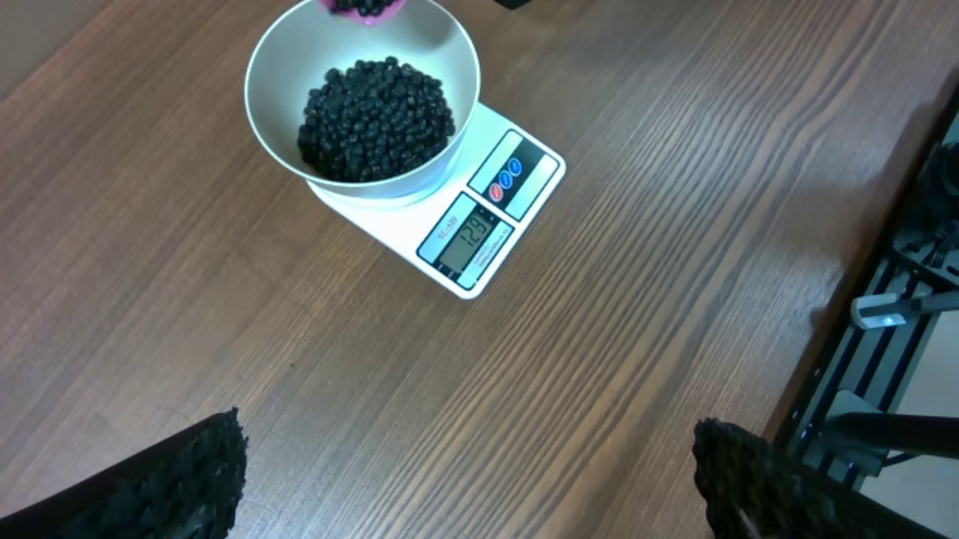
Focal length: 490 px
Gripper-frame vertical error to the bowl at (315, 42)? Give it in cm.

6.6cm up in the tool frame.

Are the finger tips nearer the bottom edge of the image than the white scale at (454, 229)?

Yes.

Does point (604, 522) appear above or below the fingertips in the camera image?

In the camera image, point (604, 522) is below the fingertips.

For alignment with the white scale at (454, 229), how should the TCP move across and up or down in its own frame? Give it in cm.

It's 2.3cm to the left and 7.5cm down in the gripper's frame.

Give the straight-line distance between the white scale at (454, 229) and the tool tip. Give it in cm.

31.6cm, roughly.

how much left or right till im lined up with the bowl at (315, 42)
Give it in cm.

Around 13.4cm to the left.

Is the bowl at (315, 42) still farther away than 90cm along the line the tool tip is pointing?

no

